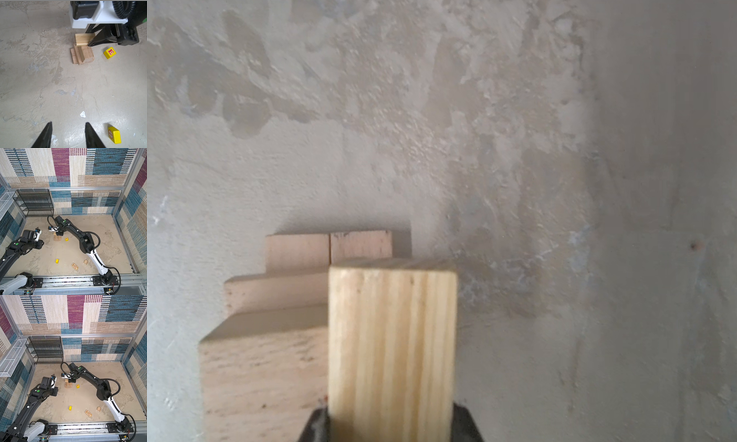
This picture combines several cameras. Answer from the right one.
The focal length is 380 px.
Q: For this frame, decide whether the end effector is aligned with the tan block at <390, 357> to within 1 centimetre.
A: no
